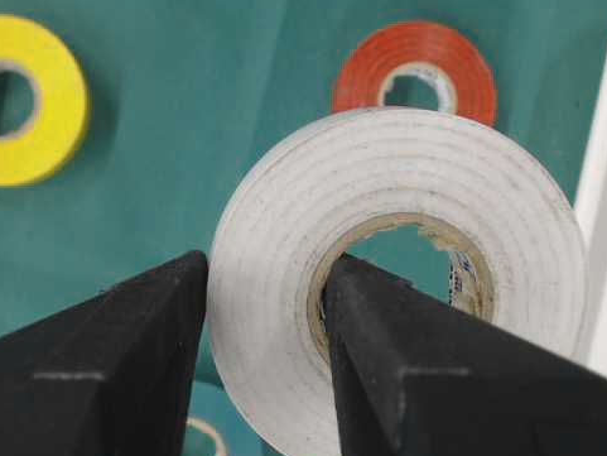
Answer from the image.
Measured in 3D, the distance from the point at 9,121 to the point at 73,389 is 0.305 metres.
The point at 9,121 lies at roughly 0.363 metres from the camera.
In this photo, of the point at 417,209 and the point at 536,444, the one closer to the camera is the point at 536,444.
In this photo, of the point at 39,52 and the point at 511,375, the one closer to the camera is the point at 511,375.
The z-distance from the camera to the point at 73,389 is 0.085 metres.
